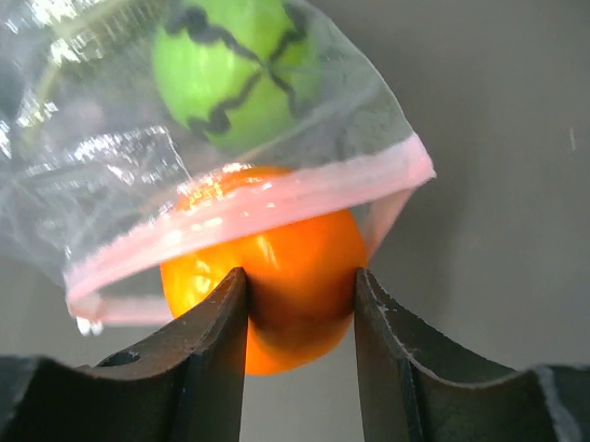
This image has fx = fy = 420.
1. Camera distance of the spot at 311,195 in cm? Round it.
14
2. Find the distance between the spot at 103,441 and the camera. Report lengths in cm. Round it.
5
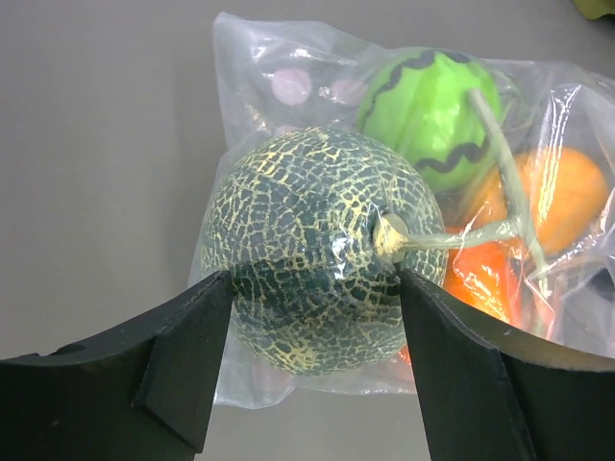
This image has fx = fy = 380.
3. Camera distance of the spot at 352,439 in cm? Round it.
24
4. Find the distance between the spot at 464,434 and the camera. Report lengths in cm. Round it.
9
